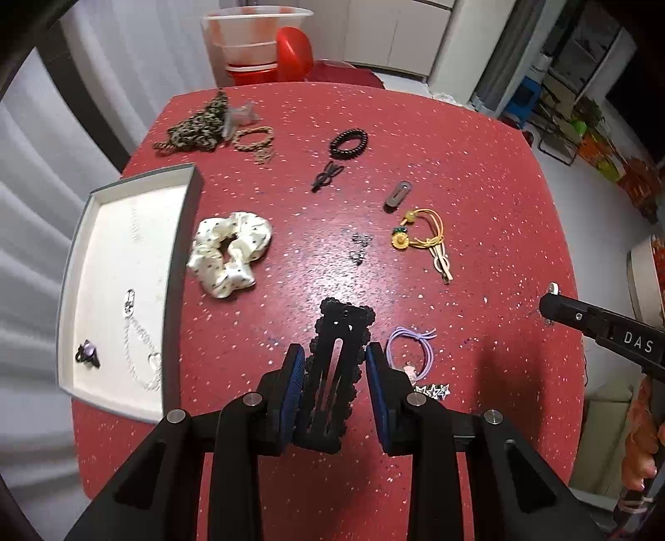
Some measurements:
is the surface at 329,465 further away than 10cm from cam
Yes or no?

Yes.

From the camera's point of view, which is nearer: the surface at 452,376 or the surface at 203,94?

surface at 452,376

How much distance separates the camera from the surface at 134,351? (in cm) Just the number.

21.7

